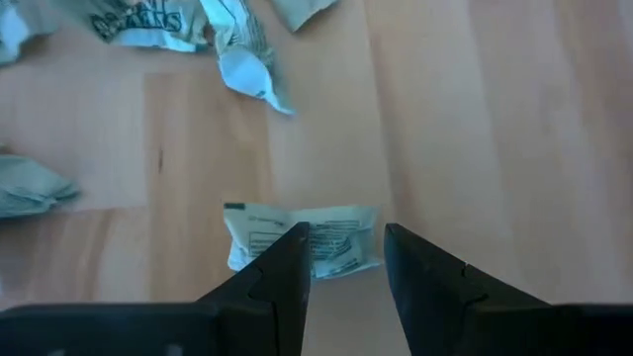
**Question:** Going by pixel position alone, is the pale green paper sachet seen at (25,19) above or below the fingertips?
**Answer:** above

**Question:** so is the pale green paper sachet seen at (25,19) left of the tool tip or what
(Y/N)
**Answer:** Y

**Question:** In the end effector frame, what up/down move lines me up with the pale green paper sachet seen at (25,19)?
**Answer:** up: 3 inches

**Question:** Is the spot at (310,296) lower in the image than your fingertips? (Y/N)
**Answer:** Y

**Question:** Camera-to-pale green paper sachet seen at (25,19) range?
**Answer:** about 4 inches

